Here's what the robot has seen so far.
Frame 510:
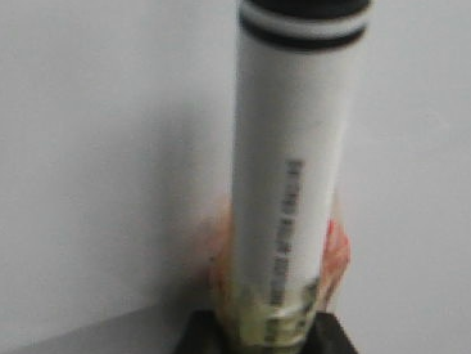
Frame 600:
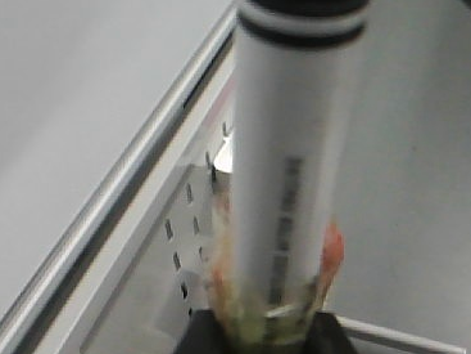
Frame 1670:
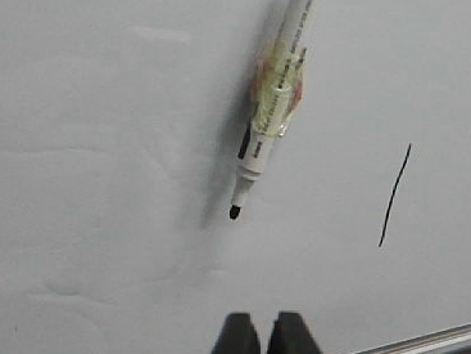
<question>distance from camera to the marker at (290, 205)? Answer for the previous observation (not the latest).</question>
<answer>8.0 cm</answer>
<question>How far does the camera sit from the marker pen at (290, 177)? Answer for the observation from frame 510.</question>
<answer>7.9 cm</answer>
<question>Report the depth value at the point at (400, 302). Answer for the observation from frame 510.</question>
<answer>16.1 cm</answer>
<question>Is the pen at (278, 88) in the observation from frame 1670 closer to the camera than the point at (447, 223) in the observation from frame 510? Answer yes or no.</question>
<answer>no</answer>
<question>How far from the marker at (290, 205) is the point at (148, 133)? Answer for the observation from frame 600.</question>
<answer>32.7 cm</answer>
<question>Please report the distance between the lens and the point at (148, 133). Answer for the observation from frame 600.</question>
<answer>39.9 cm</answer>
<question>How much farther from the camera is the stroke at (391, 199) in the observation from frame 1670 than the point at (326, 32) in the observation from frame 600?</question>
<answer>31.6 cm</answer>
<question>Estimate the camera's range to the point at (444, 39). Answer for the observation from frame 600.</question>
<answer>170.4 cm</answer>
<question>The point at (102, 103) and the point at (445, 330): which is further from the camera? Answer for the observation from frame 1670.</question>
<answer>the point at (445, 330)</answer>
